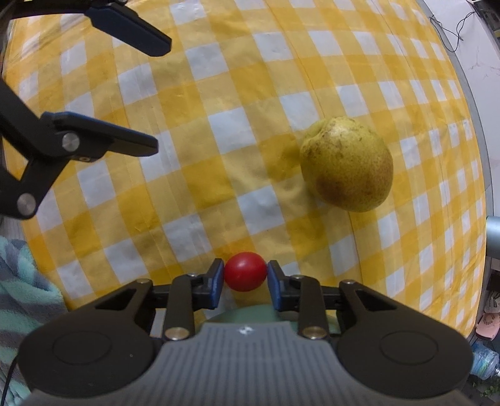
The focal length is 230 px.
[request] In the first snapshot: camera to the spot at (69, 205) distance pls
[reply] roughly 14.5 cm
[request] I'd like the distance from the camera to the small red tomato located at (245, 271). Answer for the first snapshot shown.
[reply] roughly 13.7 cm
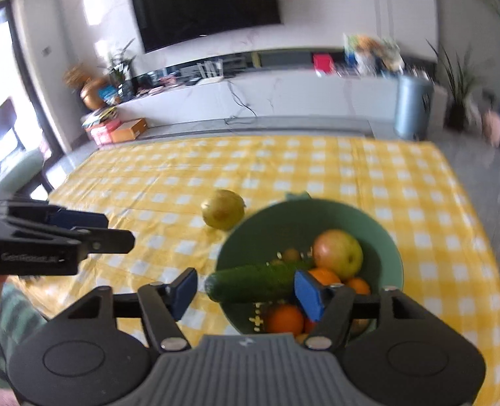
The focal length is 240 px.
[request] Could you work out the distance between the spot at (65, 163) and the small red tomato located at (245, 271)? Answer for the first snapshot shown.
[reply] roughly 11.1 cm
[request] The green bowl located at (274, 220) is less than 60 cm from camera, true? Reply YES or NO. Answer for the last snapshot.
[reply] YES
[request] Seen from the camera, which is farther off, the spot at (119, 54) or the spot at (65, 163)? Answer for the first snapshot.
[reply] the spot at (119, 54)
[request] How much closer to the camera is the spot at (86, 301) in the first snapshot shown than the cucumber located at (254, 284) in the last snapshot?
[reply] 6.6 cm
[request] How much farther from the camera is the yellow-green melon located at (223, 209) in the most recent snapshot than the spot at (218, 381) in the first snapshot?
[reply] 31.8 cm
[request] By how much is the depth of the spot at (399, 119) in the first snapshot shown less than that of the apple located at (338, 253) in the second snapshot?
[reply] 6.7 cm
